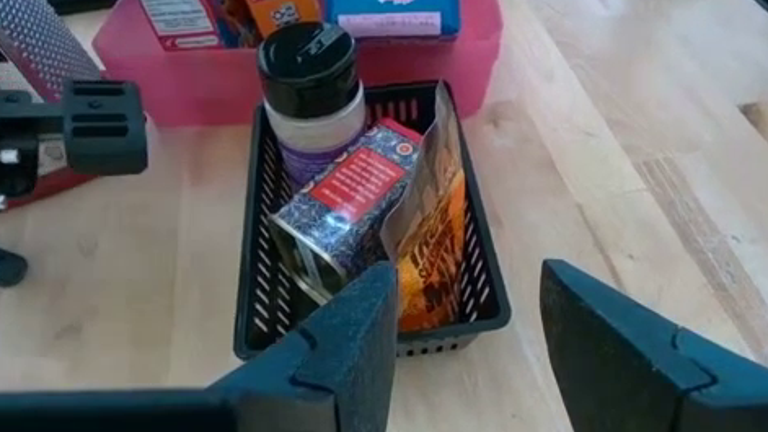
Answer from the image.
Q1. Would the spice packet at column 421, row 219 have to shift right in the image to move horizontally toward the black-lidded jar?
(A) no
(B) yes
A1. (A)

Q2. Would sliding the spice packet at column 421, row 219 a little rightward in the image bring it nearer to the black-lidded jar?
(A) no
(B) yes
A2. (A)

